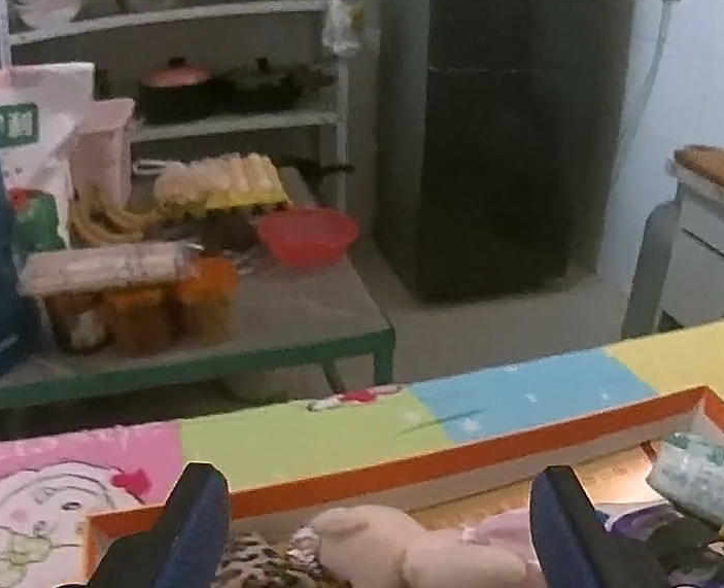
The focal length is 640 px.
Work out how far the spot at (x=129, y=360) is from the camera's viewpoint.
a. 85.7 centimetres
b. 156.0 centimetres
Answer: a.
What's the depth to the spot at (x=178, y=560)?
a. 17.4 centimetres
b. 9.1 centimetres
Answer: b.
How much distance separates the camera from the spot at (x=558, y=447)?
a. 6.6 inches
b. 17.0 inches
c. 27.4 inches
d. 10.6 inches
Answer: d.
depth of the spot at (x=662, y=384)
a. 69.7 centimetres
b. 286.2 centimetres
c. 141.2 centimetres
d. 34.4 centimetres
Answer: d.
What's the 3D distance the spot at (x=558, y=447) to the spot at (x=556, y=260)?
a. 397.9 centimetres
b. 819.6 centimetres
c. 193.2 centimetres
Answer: c.
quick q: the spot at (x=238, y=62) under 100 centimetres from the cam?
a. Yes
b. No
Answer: b.
